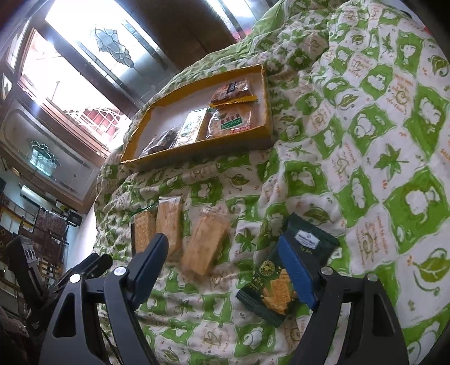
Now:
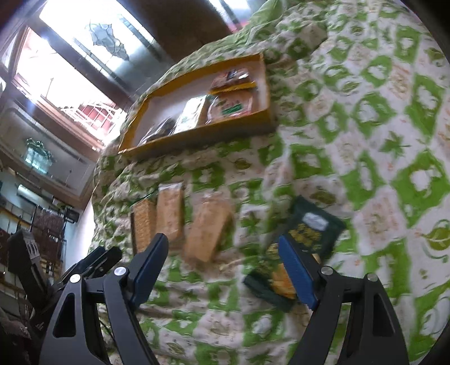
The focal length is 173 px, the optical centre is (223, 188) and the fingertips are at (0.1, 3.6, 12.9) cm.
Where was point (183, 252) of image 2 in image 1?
[180, 265]
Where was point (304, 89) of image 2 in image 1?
[304, 102]
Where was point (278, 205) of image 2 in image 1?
[270, 223]
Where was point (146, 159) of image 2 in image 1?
[147, 170]
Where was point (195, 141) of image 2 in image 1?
[195, 155]
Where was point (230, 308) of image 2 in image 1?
[224, 319]
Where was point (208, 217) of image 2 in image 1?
[205, 231]
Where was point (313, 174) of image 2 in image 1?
[306, 192]
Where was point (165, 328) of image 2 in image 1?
[161, 335]
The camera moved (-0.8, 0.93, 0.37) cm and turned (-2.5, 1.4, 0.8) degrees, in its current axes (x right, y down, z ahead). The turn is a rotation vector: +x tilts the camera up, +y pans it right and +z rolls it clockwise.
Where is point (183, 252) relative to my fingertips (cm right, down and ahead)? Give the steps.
In image 1: (180, 265)
Lens distortion: small
With the camera's turn undone = (180, 265) rotated by (2.5, -1.4, -0.8) degrees = (177, 257)
Shift in x = 177 - 183 = -6 px, too small to triangulate
Depth ≈ 19.0 cm
Right of the camera ≈ -4.7 cm
Down from the camera ≈ 7.5 cm
Offset = (right, down, depth) - fingertips = (-4.7, 7.5, 19.0) - (0.1, 3.6, 12.9) = (-4.8, 3.9, 6.1) cm
If I closed now, would that point be between the fingertips? no
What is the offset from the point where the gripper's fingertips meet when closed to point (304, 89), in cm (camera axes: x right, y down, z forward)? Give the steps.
In image 1: (304, 102)
Lens distortion: too large to triangulate
Depth ≈ 19.7 cm
Right of the camera ≈ 11.4 cm
Down from the camera ≈ -14.2 cm
Offset = (right, down, depth) - fingertips = (11.4, -14.2, 19.7) - (0.1, 3.6, 12.9) = (11.3, -17.8, 6.8) cm
If I closed now, would that point be between the fingertips? no
